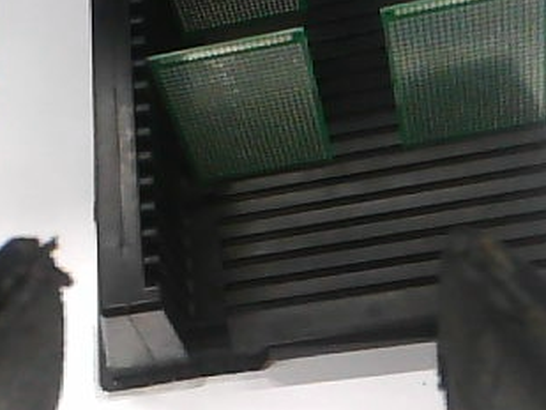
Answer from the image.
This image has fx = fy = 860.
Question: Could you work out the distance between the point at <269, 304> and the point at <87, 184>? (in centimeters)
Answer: 10.7 centimeters

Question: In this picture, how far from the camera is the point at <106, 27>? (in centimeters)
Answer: 32.1 centimeters

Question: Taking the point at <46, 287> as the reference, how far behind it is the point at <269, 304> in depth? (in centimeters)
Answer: 24.0 centimeters

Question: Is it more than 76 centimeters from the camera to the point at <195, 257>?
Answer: No

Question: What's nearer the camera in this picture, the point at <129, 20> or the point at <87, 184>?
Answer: The point at <129, 20>

